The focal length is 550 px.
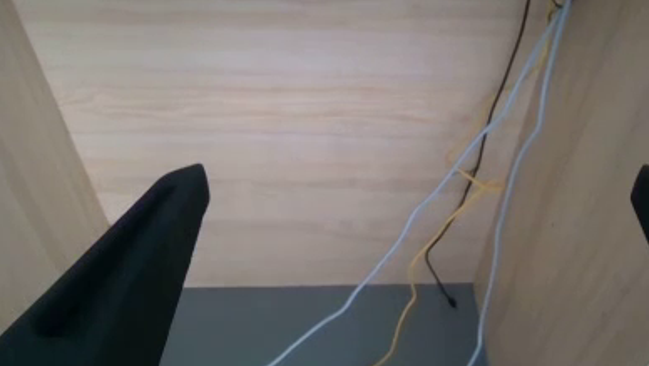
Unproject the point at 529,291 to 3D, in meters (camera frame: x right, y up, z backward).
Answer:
(0.321, -0.174, -0.843)

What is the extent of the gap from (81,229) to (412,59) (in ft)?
1.904

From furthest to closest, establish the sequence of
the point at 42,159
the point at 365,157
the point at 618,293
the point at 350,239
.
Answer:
the point at 350,239 > the point at 365,157 > the point at 42,159 > the point at 618,293

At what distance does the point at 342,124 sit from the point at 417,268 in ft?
1.305

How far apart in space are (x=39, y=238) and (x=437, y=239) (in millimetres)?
662

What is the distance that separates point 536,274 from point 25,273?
0.718 metres

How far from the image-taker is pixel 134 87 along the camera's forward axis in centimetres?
84.3

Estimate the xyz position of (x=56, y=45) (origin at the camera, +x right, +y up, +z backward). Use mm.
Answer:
(-359, 182, -797)

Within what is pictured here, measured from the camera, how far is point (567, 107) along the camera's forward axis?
0.712 m

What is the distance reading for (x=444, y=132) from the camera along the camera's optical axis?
88.8 cm

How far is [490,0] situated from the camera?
0.731 m

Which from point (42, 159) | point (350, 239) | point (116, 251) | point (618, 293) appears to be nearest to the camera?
point (116, 251)

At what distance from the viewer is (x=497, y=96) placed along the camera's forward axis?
0.826 m

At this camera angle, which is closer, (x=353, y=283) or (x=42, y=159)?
(x=42, y=159)

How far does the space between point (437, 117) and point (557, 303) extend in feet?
1.086

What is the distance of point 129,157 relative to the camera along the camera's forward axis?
0.939 m

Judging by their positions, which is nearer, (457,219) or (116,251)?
(116,251)

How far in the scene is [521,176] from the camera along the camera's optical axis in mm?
873

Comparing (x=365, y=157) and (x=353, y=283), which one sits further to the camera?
(x=353, y=283)

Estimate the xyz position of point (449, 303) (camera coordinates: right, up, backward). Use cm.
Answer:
(25.6, -25.4, -112.6)

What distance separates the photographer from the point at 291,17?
76.0 cm

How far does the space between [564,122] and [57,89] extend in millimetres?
712

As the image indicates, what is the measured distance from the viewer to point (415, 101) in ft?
2.780
